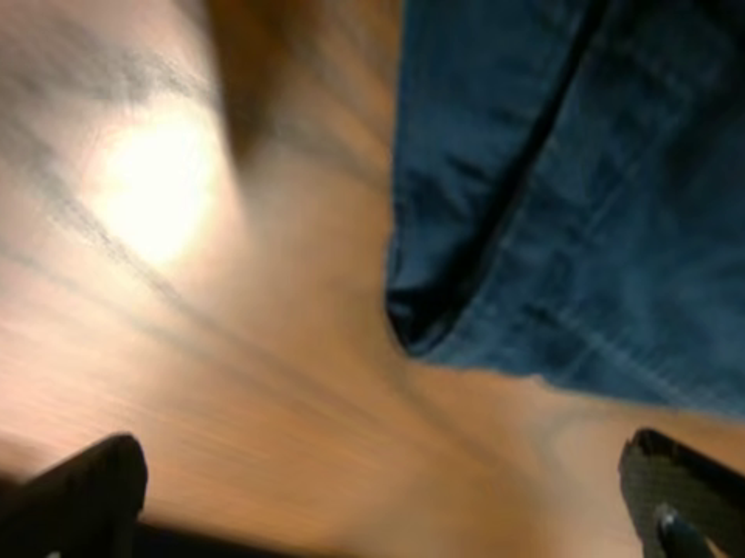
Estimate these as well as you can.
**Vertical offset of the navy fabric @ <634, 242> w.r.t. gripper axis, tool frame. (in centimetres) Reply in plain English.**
In the end effector frame, the vertical misalignment between the approach axis and the navy fabric is 1.8 cm up.

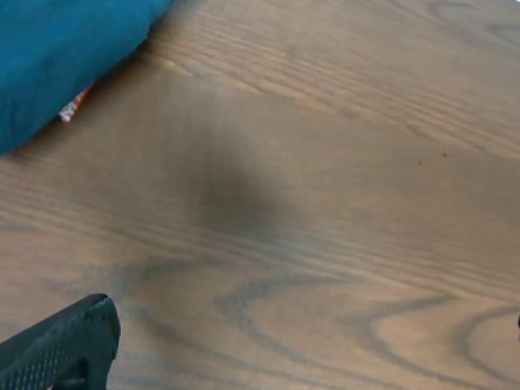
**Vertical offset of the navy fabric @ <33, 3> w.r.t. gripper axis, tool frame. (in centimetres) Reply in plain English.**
In the end effector frame, the vertical misalignment between the approach axis and the navy fabric @ <33, 3> is 4.4 cm up.

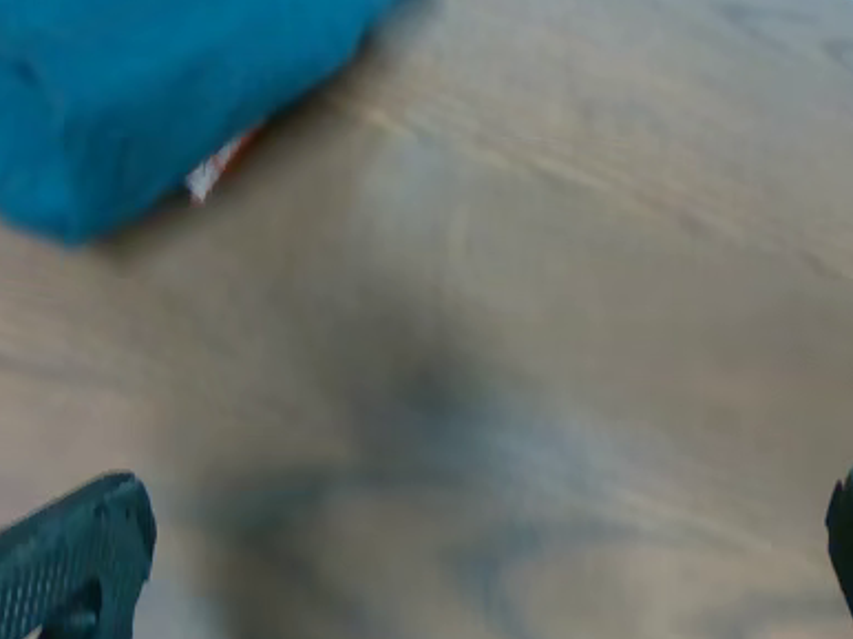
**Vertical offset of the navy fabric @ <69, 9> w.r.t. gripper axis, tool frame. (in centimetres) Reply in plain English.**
In the end effector frame, the vertical misalignment between the approach axis and the navy fabric is 3.8 cm up.

